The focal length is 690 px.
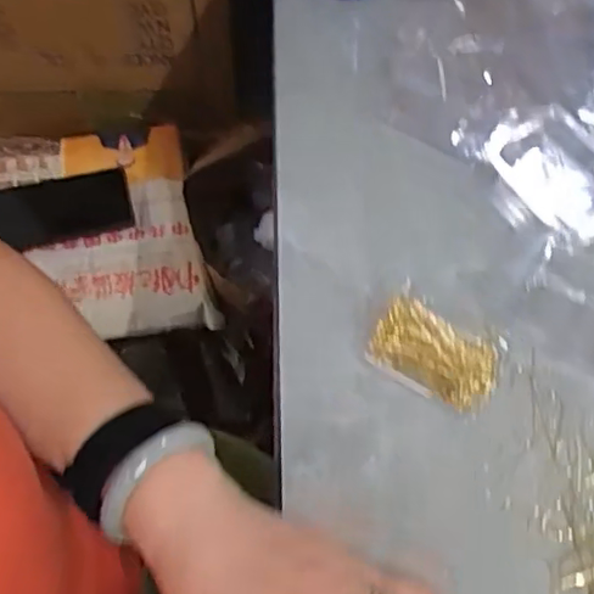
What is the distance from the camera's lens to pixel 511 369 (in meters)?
0.407

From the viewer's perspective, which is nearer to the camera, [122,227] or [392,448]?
[392,448]

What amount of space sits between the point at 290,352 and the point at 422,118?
19.6 centimetres

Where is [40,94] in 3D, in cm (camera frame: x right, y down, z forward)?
(-30.8, -24.4, 83.2)

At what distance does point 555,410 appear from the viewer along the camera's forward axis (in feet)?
1.308

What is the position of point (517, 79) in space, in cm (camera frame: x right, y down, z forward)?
(15.2, -15.0, 47.4)

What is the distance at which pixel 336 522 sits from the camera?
0.360 meters

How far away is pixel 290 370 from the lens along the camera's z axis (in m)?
0.408

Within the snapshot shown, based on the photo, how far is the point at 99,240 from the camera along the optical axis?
2.479 feet

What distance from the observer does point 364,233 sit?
0.455m

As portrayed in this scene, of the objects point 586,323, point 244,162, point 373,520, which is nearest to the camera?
point 373,520

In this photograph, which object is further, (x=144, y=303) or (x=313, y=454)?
(x=144, y=303)

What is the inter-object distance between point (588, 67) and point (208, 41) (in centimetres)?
48.3

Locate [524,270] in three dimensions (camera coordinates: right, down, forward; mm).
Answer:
(144, -17, 438)

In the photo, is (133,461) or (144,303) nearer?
(133,461)

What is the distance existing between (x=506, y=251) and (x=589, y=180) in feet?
0.255

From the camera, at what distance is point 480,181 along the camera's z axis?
1.522 feet

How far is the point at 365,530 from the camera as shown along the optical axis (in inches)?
14.12

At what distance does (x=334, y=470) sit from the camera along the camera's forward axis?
37.8cm

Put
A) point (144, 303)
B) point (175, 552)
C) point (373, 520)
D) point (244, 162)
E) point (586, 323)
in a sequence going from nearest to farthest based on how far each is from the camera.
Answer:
1. point (175, 552)
2. point (373, 520)
3. point (586, 323)
4. point (144, 303)
5. point (244, 162)

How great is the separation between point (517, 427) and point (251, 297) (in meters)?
0.399

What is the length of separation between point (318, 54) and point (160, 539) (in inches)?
14.20

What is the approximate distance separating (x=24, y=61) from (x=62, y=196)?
0.164 meters
